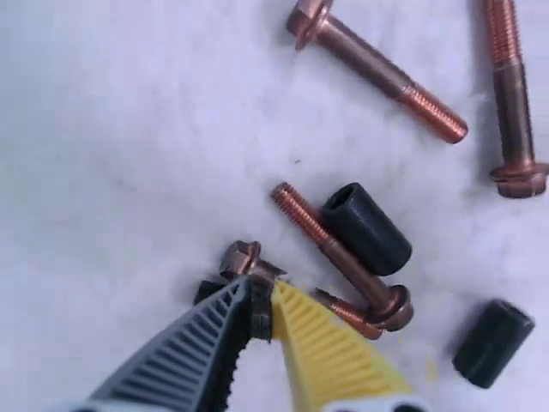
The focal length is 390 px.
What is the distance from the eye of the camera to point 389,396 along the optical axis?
79mm

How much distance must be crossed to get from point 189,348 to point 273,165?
0.076m

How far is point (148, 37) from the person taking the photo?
0.435ft

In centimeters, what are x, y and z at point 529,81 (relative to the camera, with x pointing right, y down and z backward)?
(9.1, -4.4, -13.8)

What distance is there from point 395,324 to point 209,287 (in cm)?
7.5

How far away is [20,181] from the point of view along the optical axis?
0.484 feet

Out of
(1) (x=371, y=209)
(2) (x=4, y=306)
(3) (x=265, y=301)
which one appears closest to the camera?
(3) (x=265, y=301)

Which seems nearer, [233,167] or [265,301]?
[265,301]

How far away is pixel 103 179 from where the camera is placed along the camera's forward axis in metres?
0.148

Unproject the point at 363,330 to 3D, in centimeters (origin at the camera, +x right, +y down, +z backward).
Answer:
(3.6, 5.2, -16.1)

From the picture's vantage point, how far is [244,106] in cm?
14.0

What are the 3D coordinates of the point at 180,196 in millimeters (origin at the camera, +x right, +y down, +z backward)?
(-37, -4, -150)

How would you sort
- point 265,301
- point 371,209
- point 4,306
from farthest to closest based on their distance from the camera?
point 4,306, point 371,209, point 265,301

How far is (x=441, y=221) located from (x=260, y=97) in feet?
0.281

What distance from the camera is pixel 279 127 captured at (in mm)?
142

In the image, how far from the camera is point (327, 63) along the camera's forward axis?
0.136 m

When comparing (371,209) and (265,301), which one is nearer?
(265,301)

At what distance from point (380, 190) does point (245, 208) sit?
53 millimetres

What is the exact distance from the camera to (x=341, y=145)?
5.68 inches

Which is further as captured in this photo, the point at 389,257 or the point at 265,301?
the point at 389,257

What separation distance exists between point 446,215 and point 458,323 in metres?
0.051

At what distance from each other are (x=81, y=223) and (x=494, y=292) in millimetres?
172

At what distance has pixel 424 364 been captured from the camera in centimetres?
17.5
